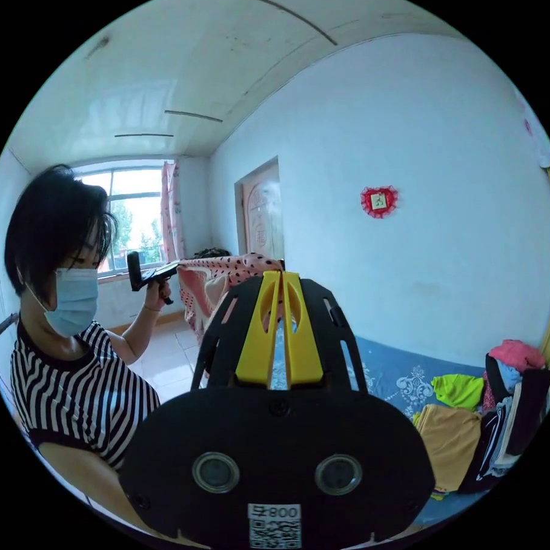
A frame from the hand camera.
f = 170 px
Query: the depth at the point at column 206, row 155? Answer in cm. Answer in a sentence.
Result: From the viewpoint of this photo, the point at column 206, row 155 is 271.8 centimetres away.
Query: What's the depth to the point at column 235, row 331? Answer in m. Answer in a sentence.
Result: Measured from the camera, the point at column 235, row 331 is 0.075 metres away.
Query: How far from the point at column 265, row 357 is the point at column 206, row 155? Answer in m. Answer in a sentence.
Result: Going straight from the point at column 206, row 155 to the point at column 265, row 357 covers 3.813 metres.
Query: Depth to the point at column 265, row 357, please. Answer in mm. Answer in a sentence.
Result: The z-distance from the camera to the point at column 265, row 357 is 65 millimetres.
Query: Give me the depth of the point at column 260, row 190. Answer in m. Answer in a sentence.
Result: The point at column 260, row 190 appears at a camera distance of 1.974 metres.
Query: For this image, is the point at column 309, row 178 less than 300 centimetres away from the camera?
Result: Yes.
